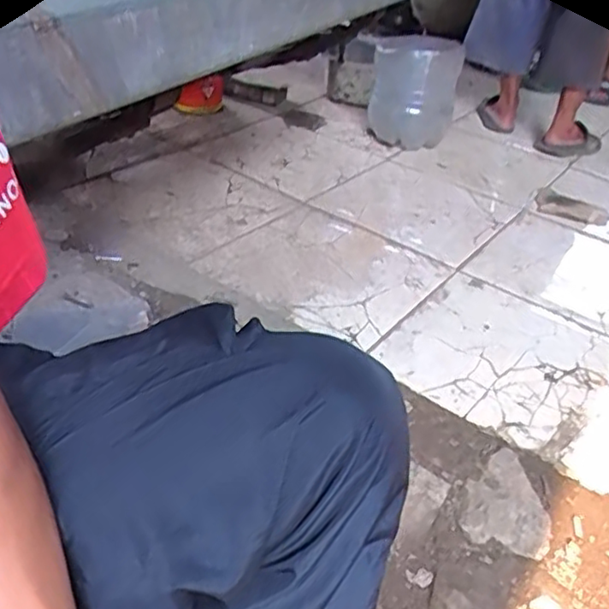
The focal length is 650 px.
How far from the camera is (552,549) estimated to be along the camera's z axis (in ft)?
2.724

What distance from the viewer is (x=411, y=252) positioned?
1373 millimetres

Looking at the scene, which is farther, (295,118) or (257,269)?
(295,118)

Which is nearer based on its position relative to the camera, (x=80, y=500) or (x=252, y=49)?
(x=80, y=500)

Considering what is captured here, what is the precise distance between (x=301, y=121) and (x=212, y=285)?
807 mm

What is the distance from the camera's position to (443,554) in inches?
32.22

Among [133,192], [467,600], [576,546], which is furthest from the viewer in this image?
[133,192]

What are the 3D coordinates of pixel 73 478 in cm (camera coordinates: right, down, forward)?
(-12.7, 9.6, 35.8)

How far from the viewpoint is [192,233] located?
133.1 centimetres

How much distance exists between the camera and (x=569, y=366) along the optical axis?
1.129 meters

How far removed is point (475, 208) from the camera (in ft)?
4.869

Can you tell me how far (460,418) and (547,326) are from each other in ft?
1.247

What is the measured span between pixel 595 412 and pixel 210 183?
94.2cm

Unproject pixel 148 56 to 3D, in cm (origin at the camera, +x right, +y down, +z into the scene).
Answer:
(-15.8, -25.0, 65.8)

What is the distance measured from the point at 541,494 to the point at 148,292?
2.367ft

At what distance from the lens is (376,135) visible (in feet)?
5.557

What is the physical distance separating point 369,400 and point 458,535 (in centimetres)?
53.0

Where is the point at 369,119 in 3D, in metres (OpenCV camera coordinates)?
(0.171, -0.491, 1.725)

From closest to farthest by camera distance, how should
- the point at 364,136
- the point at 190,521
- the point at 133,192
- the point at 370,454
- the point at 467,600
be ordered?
the point at 190,521 < the point at 370,454 < the point at 467,600 < the point at 133,192 < the point at 364,136

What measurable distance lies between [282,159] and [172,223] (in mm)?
388

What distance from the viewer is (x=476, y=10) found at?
1625mm

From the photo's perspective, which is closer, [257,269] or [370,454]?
[370,454]

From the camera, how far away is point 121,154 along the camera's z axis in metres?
1.518
